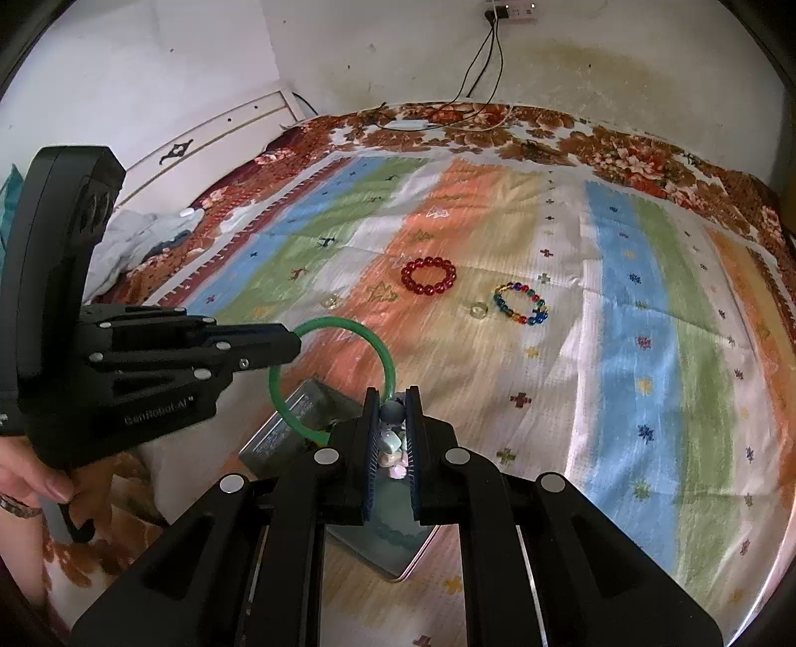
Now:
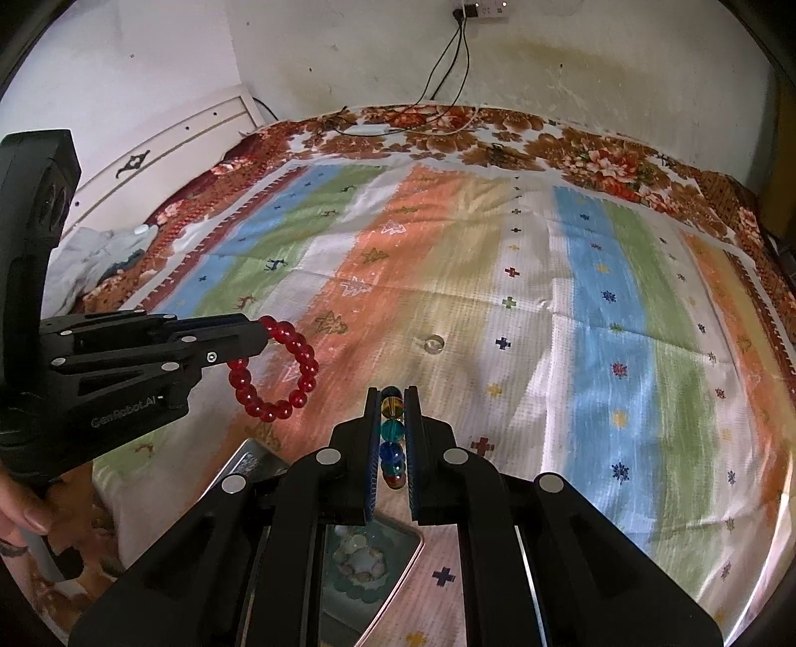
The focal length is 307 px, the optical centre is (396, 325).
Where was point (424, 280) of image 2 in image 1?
[467, 257]
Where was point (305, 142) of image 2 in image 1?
[346, 135]
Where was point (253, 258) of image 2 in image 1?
[304, 236]
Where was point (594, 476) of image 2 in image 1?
[622, 433]
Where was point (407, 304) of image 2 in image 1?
[453, 277]
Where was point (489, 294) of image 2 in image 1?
[526, 271]
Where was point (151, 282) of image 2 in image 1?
[200, 259]
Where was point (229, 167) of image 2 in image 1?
[272, 157]
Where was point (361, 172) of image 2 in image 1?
[404, 163]
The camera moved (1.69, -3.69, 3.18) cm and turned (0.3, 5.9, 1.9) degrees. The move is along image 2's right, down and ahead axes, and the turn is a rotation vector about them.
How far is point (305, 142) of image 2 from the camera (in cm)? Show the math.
Match in image 1: (346, 135)
Lens distortion: too large to triangulate
Estimated depth ≈ 84.3 cm
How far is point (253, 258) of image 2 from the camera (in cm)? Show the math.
Match in image 1: (304, 236)
Lens distortion: too large to triangulate
Estimated depth ≈ 45.2 cm
